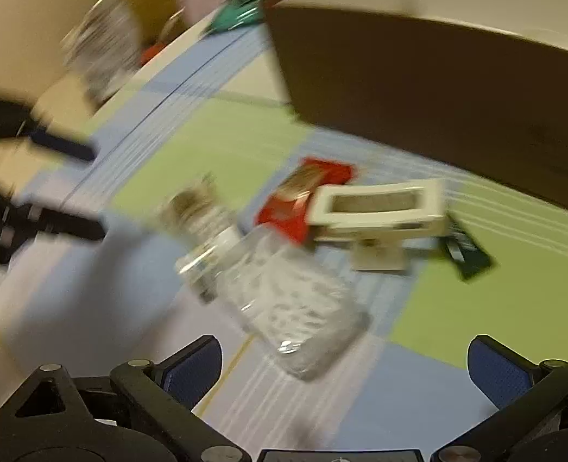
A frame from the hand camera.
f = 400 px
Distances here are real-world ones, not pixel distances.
**Question:** How far is the point at column 318, row 16 away from the point at column 494, row 33?
**Answer:** 12.3 cm

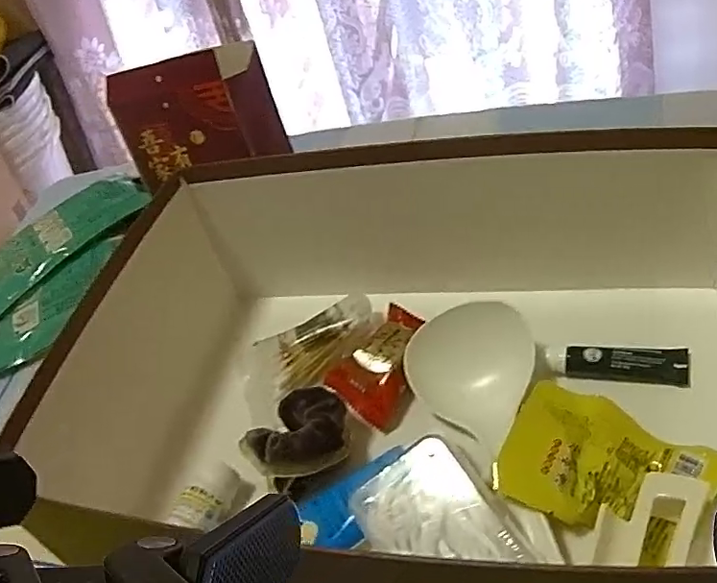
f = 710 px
**Question:** How far is the point at column 709, row 514 away from the point at column 623, row 28?
**Answer:** 131.2 cm

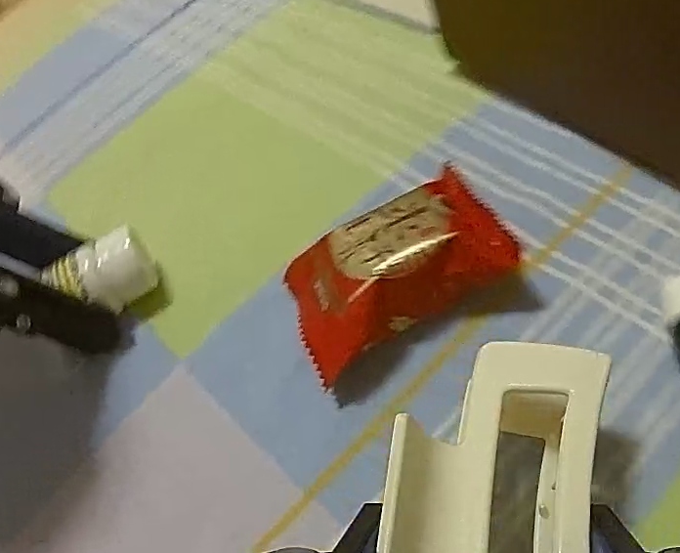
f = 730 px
**Question:** How far is the point at column 550, row 199 away from the point at column 436, row 534?
**Answer:** 14.9 cm

